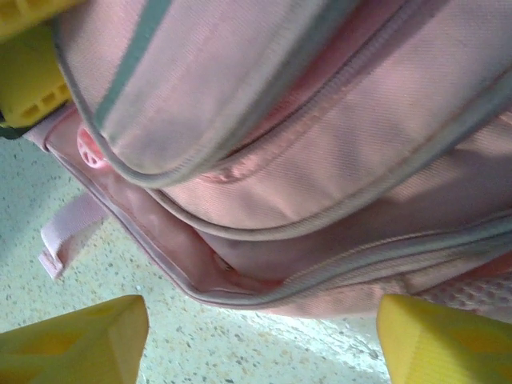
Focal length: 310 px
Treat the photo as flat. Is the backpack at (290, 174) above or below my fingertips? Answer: above
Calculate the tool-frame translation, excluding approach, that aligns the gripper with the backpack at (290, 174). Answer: 0.009 metres right, 0.035 metres up
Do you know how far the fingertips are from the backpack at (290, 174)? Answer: around 0.042 metres
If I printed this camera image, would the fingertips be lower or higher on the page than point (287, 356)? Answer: higher
